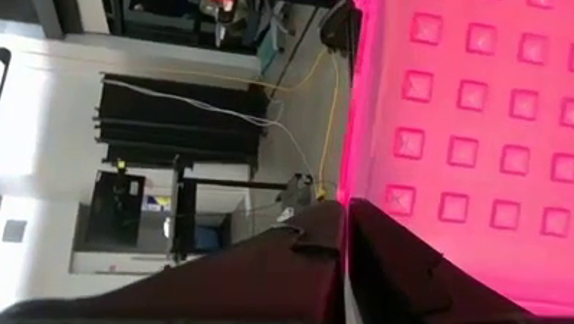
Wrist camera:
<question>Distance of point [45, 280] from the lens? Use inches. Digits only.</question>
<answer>151.5</answer>
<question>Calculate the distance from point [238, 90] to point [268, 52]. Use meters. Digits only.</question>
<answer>0.504</answer>
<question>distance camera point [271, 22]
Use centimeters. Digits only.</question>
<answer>460.8</answer>
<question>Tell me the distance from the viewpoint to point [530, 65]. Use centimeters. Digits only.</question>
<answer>12.4</answer>
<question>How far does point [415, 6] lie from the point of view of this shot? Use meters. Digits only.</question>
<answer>0.128</answer>
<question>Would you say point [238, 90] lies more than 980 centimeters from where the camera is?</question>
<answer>No.</answer>
